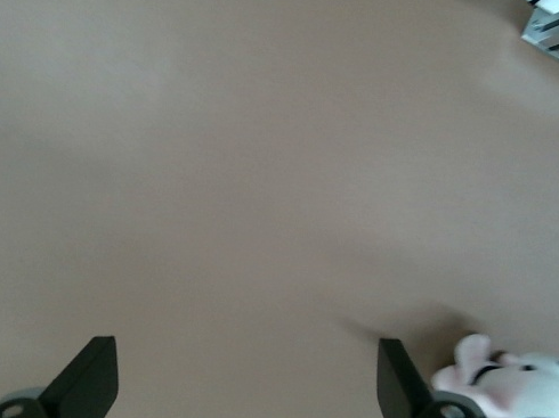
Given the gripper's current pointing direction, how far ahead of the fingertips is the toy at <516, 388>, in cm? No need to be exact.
28
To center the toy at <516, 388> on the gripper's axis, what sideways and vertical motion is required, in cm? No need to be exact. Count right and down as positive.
+26, +16
